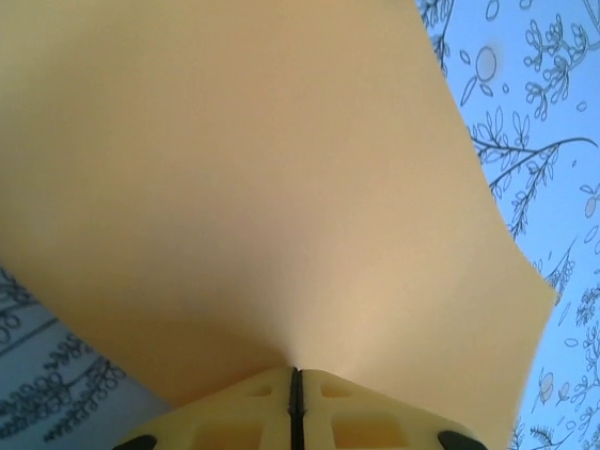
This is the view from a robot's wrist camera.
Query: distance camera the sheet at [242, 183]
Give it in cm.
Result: Approx. 7.9 centimeters
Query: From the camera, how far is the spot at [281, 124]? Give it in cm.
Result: Approx. 8.2 centimeters
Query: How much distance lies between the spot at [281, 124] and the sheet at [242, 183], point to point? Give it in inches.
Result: Approx. 0.6 inches
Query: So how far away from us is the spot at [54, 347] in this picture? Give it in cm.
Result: Approx. 6.5 centimeters
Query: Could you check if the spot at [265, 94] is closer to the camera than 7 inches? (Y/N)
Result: Y
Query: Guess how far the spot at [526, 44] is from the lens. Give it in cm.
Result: Approx. 12.4 centimeters
